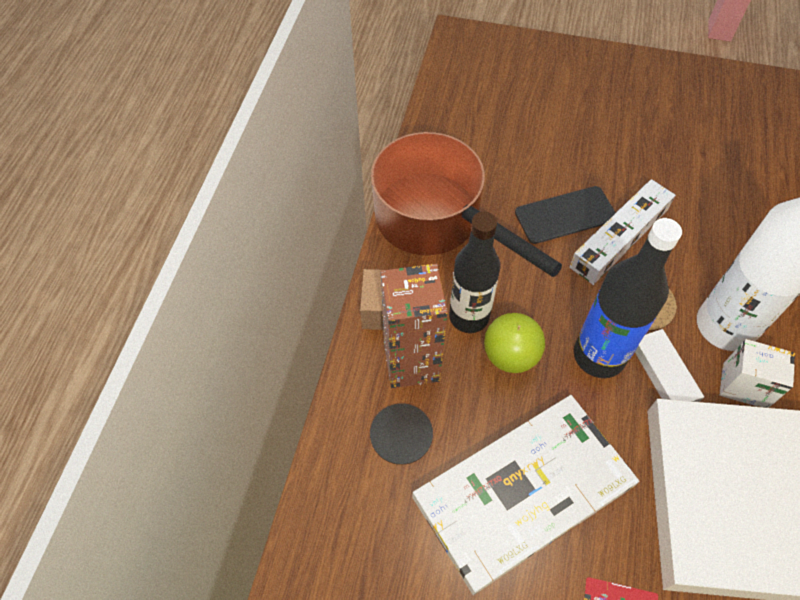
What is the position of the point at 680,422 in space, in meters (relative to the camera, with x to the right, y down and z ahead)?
(0.362, 0.158, 0.921)

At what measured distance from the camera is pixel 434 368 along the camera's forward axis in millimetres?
959

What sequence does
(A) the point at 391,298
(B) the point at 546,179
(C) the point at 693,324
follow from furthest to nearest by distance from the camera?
(B) the point at 546,179, (C) the point at 693,324, (A) the point at 391,298

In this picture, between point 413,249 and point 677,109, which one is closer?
point 413,249

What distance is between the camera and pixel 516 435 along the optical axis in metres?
0.931

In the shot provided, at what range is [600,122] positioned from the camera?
1.249m

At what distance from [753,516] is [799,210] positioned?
1.205 ft

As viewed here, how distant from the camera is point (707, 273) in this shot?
42.89 inches

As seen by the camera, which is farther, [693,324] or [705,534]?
[693,324]

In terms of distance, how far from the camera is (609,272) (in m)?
0.865

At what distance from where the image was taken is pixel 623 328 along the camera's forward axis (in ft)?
2.877

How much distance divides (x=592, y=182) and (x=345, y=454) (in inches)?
23.87

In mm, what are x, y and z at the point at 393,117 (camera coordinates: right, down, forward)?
(-22, -624, 2438)

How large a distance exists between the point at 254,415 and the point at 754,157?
39.61 inches

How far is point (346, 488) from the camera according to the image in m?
0.925

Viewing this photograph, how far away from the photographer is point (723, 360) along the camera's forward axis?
3.330ft

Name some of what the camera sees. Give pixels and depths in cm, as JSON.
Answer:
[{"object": "box", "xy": [667, 369], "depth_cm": 98.3}]

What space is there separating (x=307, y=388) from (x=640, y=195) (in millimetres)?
965
